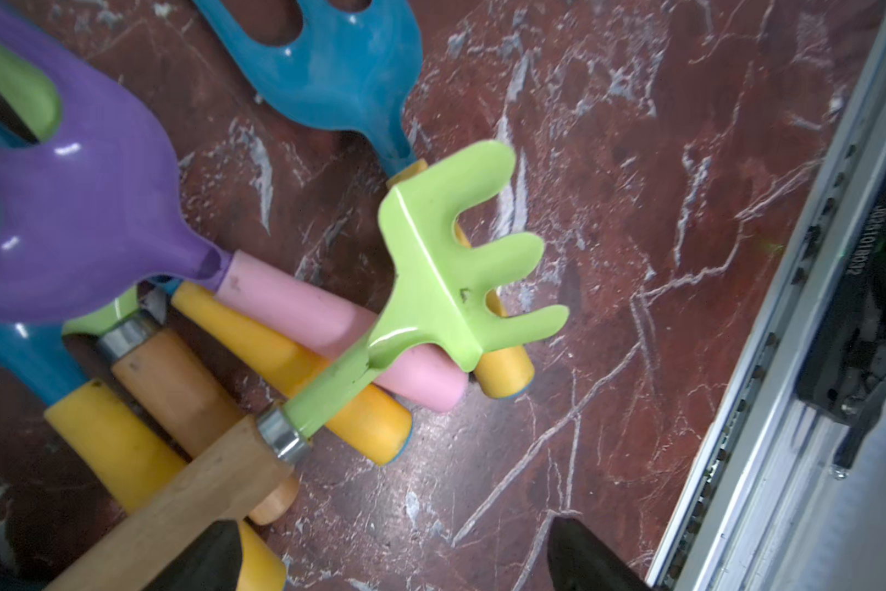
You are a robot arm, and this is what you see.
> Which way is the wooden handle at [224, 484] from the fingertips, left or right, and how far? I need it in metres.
0.050 metres to the left
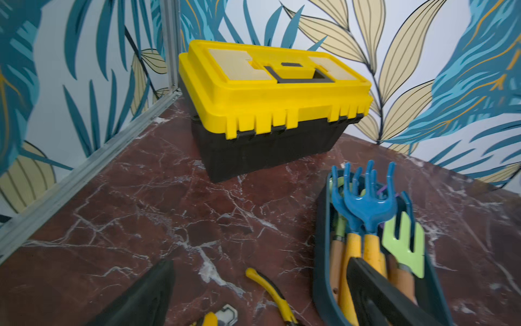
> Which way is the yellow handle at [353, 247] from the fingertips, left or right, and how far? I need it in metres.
0.131 metres to the right
